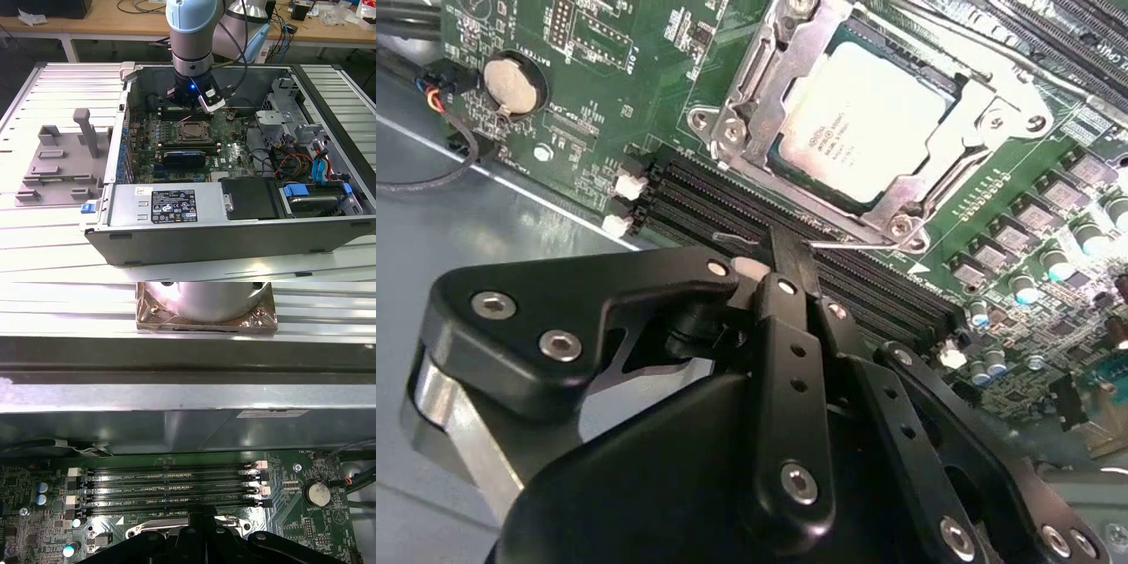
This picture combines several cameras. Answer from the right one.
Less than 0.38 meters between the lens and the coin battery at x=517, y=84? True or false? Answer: True.
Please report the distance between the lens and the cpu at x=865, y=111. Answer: About 0.147 meters.
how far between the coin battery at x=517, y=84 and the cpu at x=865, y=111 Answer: About 0.124 meters.
